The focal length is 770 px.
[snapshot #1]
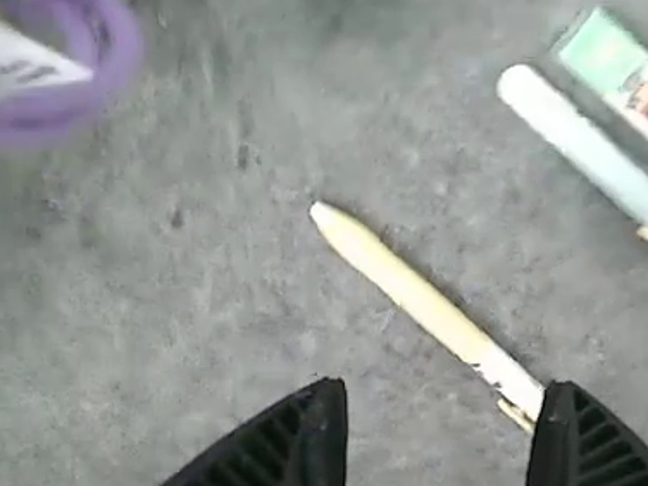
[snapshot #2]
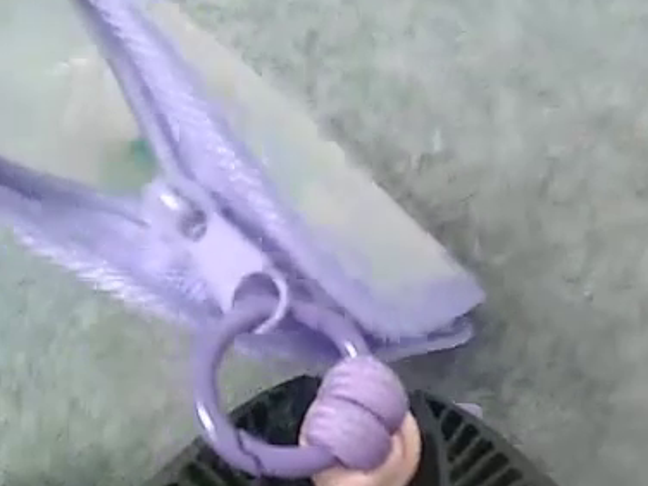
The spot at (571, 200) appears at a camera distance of 319 mm.
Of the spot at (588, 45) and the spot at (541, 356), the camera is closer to the spot at (541, 356).
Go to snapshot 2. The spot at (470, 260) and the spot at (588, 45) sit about 132 mm from each other.
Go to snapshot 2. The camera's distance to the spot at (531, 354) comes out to 286 mm.
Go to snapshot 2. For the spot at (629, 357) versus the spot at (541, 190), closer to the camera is the spot at (629, 357).
